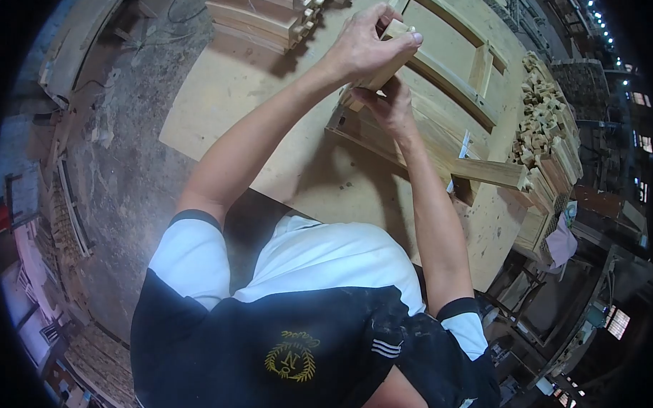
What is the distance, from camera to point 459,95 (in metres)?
0.473

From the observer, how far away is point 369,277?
10.77 inches

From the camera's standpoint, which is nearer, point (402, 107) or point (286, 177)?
point (402, 107)

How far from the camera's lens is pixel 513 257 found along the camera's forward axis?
1.427 m

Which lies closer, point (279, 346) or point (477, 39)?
point (279, 346)

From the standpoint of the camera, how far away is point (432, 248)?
33.0 cm

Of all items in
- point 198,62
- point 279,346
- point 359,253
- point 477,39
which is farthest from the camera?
point 477,39

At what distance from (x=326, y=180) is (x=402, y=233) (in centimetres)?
24.7

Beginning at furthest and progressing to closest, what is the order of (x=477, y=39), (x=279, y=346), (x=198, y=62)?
(x=477, y=39)
(x=198, y=62)
(x=279, y=346)

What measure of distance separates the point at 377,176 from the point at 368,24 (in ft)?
1.199

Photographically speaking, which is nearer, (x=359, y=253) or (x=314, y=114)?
(x=359, y=253)

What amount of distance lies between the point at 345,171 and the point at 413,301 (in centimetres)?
32.1

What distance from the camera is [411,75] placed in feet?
1.532

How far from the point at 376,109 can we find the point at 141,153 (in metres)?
1.550

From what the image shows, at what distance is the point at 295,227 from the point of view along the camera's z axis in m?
0.505

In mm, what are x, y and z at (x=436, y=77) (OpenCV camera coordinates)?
(287, -333, 453)

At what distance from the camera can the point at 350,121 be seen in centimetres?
44.6

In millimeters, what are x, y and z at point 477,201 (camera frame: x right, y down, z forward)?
(474, -9, 575)

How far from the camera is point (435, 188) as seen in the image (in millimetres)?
329

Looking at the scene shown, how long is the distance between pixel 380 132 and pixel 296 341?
1.350 feet

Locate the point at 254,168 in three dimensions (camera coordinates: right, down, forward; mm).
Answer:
(-91, -46, 268)

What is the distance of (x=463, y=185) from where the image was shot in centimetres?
50.2

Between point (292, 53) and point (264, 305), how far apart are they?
507mm
